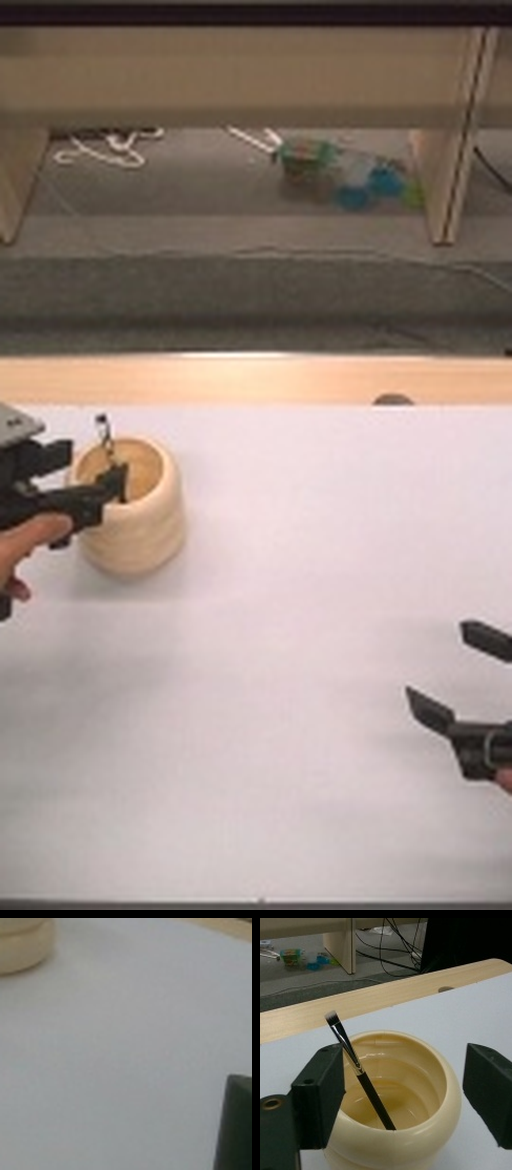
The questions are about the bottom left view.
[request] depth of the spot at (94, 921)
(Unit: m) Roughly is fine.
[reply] approximately 0.47 m
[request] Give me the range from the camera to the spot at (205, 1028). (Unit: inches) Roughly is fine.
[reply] approximately 14 in
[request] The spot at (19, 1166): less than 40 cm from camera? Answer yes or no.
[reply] yes
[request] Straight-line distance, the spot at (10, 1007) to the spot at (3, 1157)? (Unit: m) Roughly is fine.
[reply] approximately 0.14 m
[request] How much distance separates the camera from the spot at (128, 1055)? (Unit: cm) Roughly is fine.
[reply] approximately 31 cm
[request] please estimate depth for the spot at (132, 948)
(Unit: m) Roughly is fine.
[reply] approximately 0.44 m
